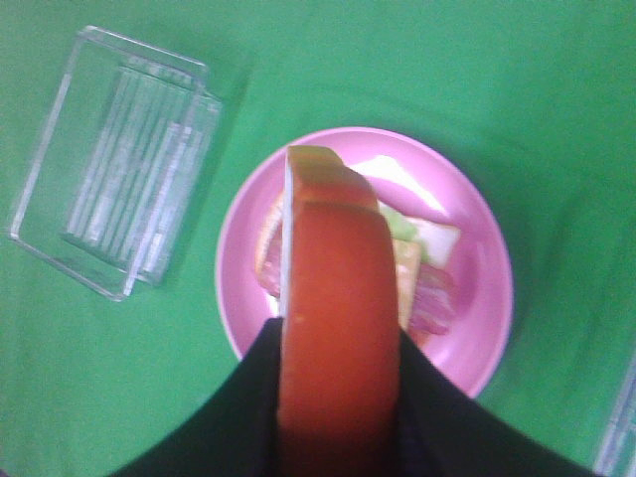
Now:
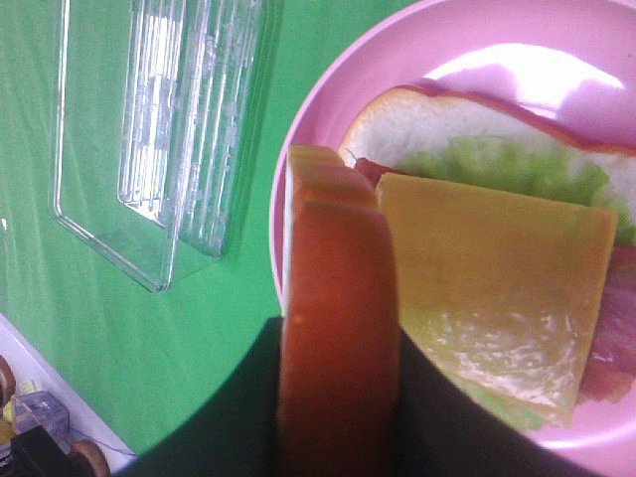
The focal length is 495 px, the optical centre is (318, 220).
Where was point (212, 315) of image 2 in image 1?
[140, 334]
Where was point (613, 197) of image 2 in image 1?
[421, 240]
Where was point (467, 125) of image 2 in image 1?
hidden
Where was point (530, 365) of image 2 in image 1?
hidden
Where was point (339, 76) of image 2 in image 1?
[279, 164]
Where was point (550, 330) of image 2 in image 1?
hidden
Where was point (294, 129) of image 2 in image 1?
[246, 191]
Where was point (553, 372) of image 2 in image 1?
hidden
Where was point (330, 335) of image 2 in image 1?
moved
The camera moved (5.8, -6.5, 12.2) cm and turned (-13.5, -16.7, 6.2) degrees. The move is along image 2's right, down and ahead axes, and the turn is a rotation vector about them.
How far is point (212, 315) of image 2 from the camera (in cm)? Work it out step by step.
Same point in image 1: (140, 334)
Lens distortion: small
Corrected for the turn = (140, 334) rotated by (13.5, 16.7, -6.2) degrees = (300, 221)
Disparity in y = 221 - 315 = -94 px
Pixels from centre = 221 - 220 = 1 px
Depth = (focal length * move down - pixels from centre * move ahead) / disparity = (495 * (-6.5) - 1 * 12.2) / (-94) = (-3217.5 - 12.2) / (-94) = -3229.7 / (-94) = 34.4 cm
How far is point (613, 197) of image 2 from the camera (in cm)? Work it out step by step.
Same point in image 1: (421, 240)
Lens distortion: small
Corrected for the turn = (421, 240) rotated by (13.5, 16.7, -6.2) degrees = (586, 95)
Disparity in y = 95 - 197 = -102 px
Pixels from centre = 95 - 220 = -125 px
Depth = (focal length * move down - pixels from centre * move ahead) / disparity = (495 * (-6.5) - (-125) * 12.2) / (-102) = (-3217.5 - (-1525)) / (-102) = -1692.5 / (-102) = 16.6 cm
